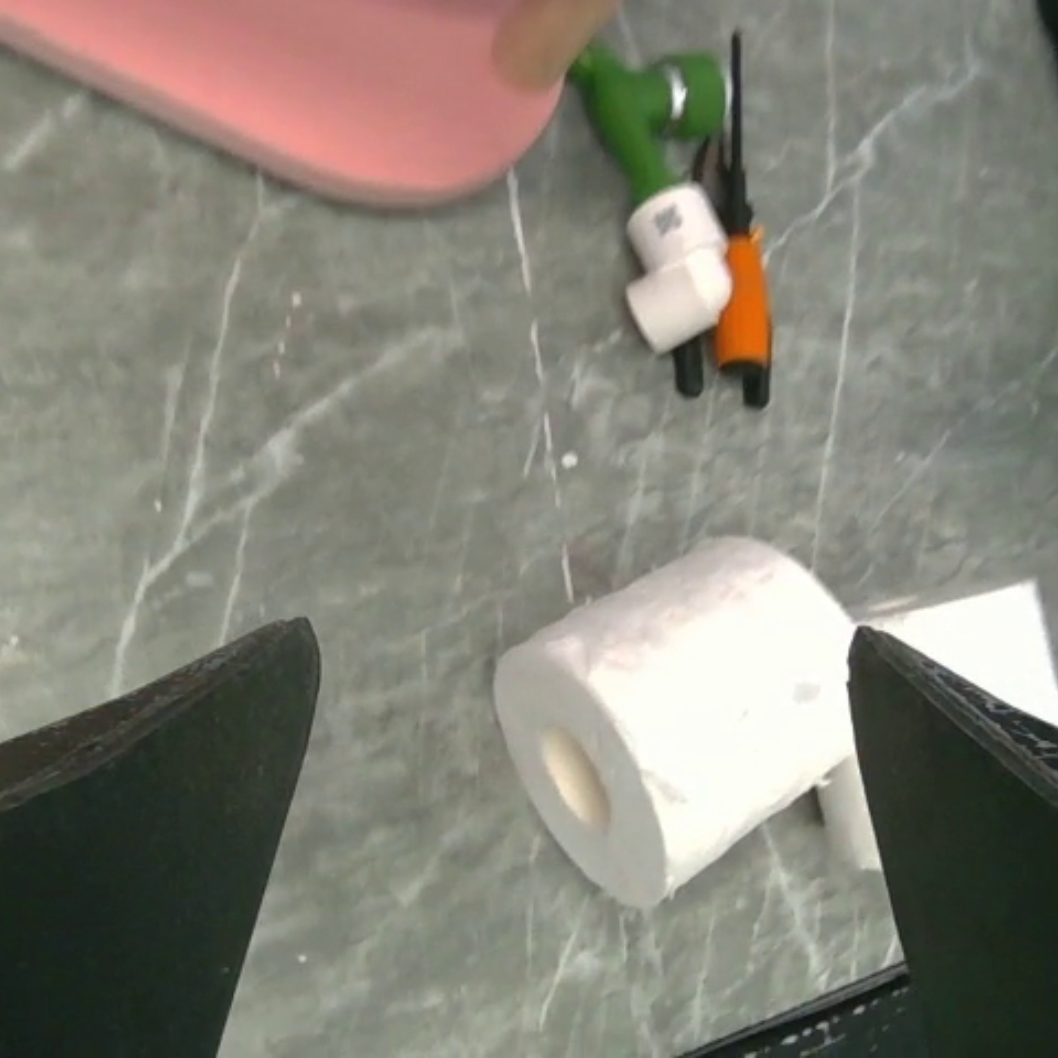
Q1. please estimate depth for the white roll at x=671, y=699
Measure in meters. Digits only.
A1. 0.307

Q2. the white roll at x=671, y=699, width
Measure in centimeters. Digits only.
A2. 9.5

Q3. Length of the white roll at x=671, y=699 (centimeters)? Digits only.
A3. 13.9

